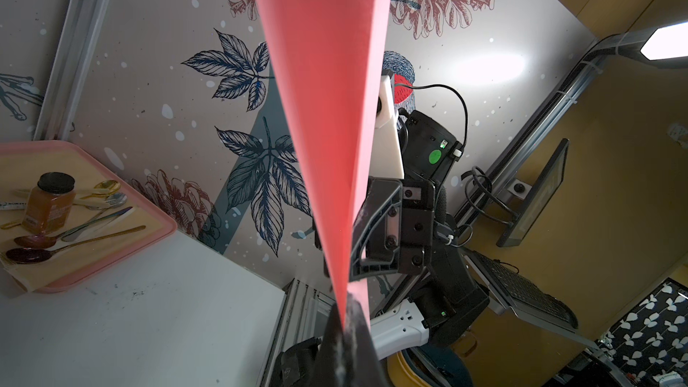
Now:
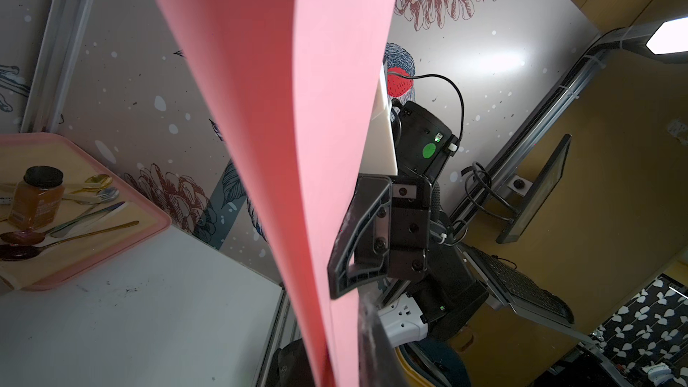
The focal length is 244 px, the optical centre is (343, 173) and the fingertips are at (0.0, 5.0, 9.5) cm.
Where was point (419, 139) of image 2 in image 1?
[425, 145]
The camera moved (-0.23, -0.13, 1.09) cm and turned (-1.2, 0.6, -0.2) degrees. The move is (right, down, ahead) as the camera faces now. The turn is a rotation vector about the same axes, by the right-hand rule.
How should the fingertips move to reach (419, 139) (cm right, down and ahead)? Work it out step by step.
Match in image 1: (425, 145)
Lens distortion: small
Corrected for the turn = (425, 145) rotated by (1.2, -0.6, 0.2) degrees = (422, 140)
Disparity in x = 422 - 419 = 3 px, too small to triangulate
Depth: about 24.2 cm
Right of the camera: about 7.6 cm
Down from the camera: about -3.2 cm
From the fingertips = (right, down, depth) - fingertips = (7.6, -3.2, 24.2) - (0.0, 5.0, 9.5) = (7.6, -8.2, 14.7) cm
Between the fingers? no
